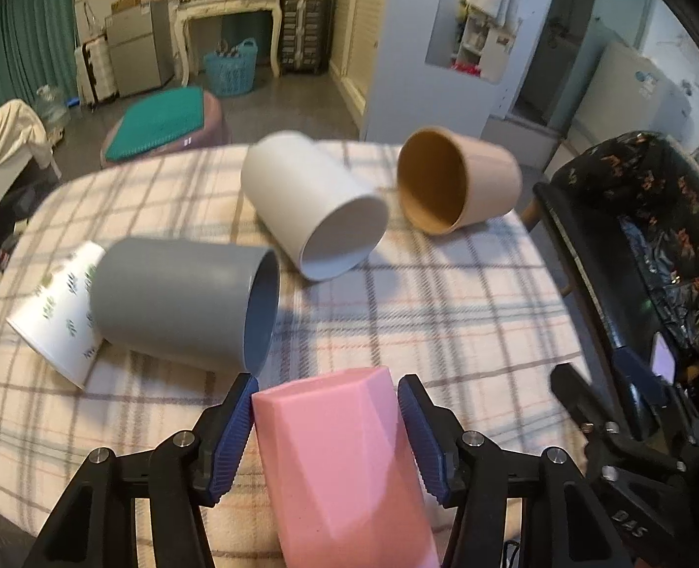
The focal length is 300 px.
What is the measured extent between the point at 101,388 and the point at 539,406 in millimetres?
305

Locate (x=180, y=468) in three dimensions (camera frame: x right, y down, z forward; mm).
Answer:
(-41, 45, 56)

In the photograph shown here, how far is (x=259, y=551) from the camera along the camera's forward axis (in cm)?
10.8

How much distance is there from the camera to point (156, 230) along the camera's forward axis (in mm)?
220

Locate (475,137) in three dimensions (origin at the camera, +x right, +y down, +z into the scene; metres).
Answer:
(0.649, -0.748, 1.322)

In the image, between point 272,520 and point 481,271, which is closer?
point 272,520

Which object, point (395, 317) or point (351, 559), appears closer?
point (351, 559)

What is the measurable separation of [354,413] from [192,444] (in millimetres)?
51

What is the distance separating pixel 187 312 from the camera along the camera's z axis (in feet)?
0.390

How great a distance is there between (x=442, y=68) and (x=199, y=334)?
1.353 meters

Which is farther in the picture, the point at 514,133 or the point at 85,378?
the point at 514,133

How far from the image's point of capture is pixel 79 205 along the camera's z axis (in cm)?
22.9

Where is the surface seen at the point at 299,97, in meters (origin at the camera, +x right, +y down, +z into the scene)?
(-0.284, -1.151, 1.589)

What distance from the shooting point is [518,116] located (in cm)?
127.6

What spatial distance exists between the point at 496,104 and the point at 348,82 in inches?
34.44

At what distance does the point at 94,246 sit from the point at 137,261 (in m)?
0.064

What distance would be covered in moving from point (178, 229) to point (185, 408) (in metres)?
0.149

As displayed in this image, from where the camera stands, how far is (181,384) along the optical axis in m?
0.155

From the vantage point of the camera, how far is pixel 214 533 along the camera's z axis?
109 mm

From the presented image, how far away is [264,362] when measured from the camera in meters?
0.172

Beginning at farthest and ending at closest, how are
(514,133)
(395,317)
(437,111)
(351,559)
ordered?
1. (514,133)
2. (437,111)
3. (395,317)
4. (351,559)

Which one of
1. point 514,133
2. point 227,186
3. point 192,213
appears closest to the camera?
point 192,213

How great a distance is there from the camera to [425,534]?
7.5 centimetres
